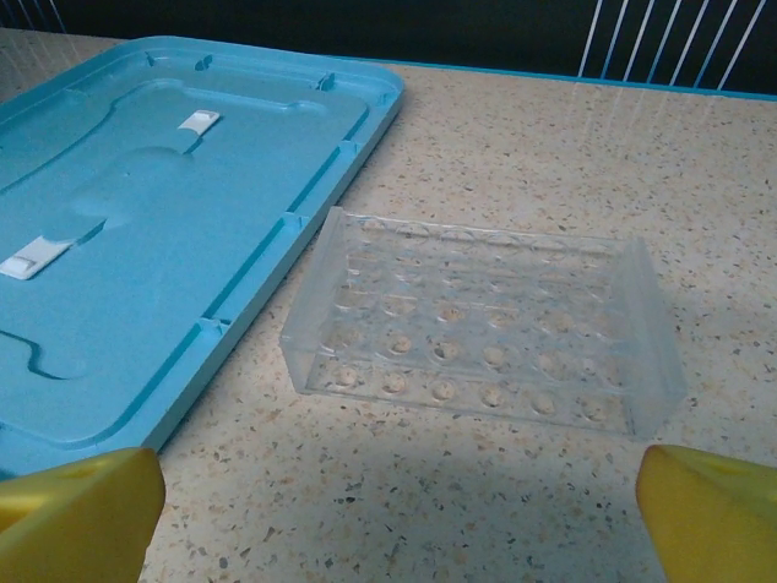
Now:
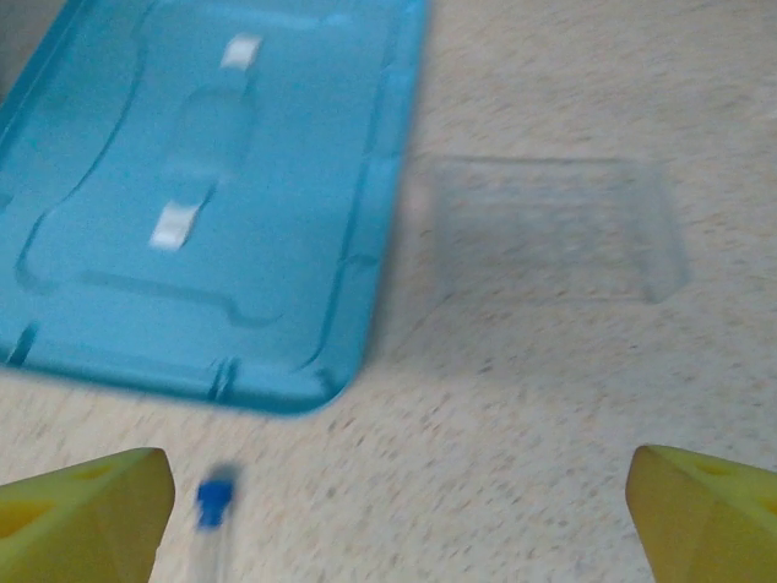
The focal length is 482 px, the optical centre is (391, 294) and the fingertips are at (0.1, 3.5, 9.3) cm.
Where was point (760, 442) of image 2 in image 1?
out of view
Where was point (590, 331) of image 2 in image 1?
[527, 468]
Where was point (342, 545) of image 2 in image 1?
out of view
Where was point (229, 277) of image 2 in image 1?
[54, 320]
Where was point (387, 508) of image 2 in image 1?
out of view
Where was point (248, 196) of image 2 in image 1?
[132, 241]
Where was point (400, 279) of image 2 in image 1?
[267, 353]
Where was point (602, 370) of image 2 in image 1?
[537, 535]
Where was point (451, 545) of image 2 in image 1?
out of view
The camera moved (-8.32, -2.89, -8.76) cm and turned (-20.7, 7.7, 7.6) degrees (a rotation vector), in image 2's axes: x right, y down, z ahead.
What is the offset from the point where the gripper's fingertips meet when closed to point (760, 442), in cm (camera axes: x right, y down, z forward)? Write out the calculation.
Same point in image 1: out of view, so can't triangulate
Estimated depth ≈ 24.9 cm
Right of the camera ≈ 19.4 cm
Down from the camera ≈ 7.8 cm
From the fingertips = (right, down, depth) - fingertips = (19.4, 7.8, 24.9) - (0.1, 3.5, 9.3) = (19.3, 4.3, 15.6) cm
Is that point where the fingertips would close? no
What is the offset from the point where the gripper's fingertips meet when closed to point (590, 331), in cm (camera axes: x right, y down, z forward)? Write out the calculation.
Same point in image 1: (527, 468)
Lens distortion: small
Corrected for the turn = (527, 468) rotated by (20.7, -7.7, -7.6) degrees = (462, 271)
Parallax in x = 462 - 590 = -128 px
Pixels from centre = 462 - 391 = 71 px
Depth = (focal length * move right - pixels from centre * move ahead) / parallax = (482 * (-8.32) - 71 * (-8.76)) / (-128) = (-4010.24 - (-621.96)) / (-128) = -3388.28 / (-128) = 26.5 cm
Right of the camera = (x - centre x) * depth / focal length = (590 - 391) * 26.5 / 482 = 10.9 cm
Down from the camera = (y - centre y) * depth / focal length = (331 - 294) * 26.5 / 482 = 2.0 cm
From the fingertips = (right, down, depth) - fingertips = (10.9, 2.0, 26.5) - (0.1, 3.5, 9.3) = (10.8, -1.5, 17.2) cm
Is that point where the fingertips would close? no
